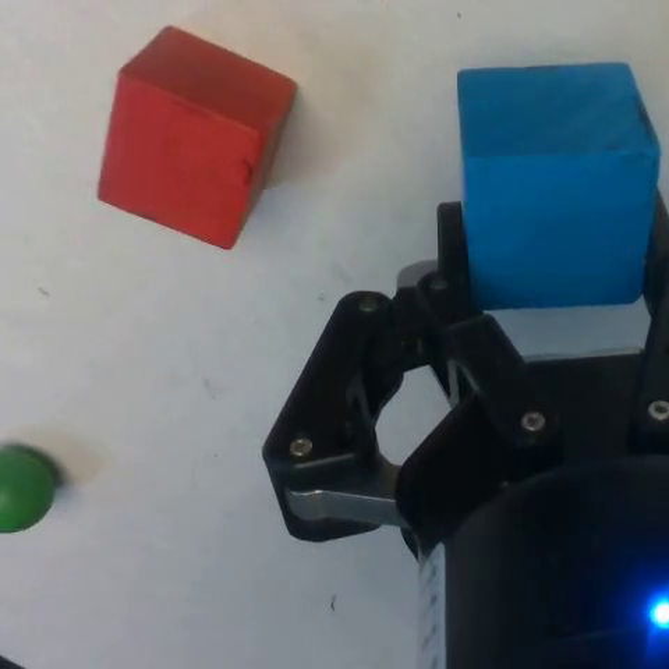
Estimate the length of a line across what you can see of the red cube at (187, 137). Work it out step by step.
Physical size ≈ 6.6 cm
Opposite edges: (156, 220), (222, 49)
Size in the image = √((222 − 156)² + (220 − 49)²) = 183 px
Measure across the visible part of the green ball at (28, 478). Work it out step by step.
Physical size ≈ 3.8 cm
Opposite edges: (28, 450), (28, 527)
Size in the image = 527 − 450 = 77 px
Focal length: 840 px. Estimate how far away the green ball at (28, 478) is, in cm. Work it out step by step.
Depth = focal length × physical size ÷ size in the image = 840 × 3.8 ÷ 77 = 41.5 cm
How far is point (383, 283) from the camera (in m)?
0.368
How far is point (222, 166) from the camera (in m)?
0.284
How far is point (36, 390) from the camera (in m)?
0.421
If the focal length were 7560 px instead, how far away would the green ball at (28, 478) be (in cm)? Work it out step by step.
Depth = focal length × physical size ÷ size in the image = 7560 × 3.8 ÷ 77 = 373.1 cm
